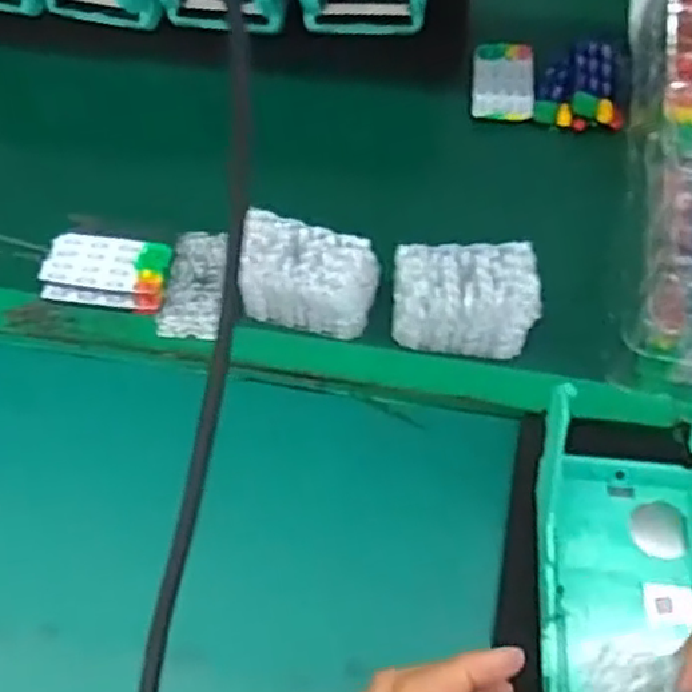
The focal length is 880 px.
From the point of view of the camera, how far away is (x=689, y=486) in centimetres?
41.8

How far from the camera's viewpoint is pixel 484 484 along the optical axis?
0.46 metres

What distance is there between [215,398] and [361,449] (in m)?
0.23

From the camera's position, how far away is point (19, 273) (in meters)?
0.48

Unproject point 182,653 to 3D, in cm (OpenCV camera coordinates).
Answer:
(-8.3, 15.6, 44.1)

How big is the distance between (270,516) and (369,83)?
0.32 metres

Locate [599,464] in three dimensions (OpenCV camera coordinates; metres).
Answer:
(0.120, 0.056, 0.424)

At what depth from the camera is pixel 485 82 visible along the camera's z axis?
0.57 meters

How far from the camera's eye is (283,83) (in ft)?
2.03

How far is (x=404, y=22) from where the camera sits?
576 millimetres

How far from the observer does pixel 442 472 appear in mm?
462

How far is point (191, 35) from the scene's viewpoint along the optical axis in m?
0.60

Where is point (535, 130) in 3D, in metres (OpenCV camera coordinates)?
(0.119, -0.137, 0.566)

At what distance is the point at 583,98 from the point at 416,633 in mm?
328

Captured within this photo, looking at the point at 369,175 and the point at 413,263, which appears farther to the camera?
the point at 369,175

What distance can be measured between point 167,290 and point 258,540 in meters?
0.14

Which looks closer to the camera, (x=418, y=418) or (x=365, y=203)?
(x=418, y=418)

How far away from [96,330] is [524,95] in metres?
0.30

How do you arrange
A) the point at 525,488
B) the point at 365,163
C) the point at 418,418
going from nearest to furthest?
the point at 525,488, the point at 418,418, the point at 365,163

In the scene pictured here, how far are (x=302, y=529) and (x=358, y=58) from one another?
1.082 feet

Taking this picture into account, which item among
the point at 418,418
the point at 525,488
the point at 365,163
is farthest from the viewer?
the point at 365,163

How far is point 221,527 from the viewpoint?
458 mm

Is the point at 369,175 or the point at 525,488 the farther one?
the point at 369,175
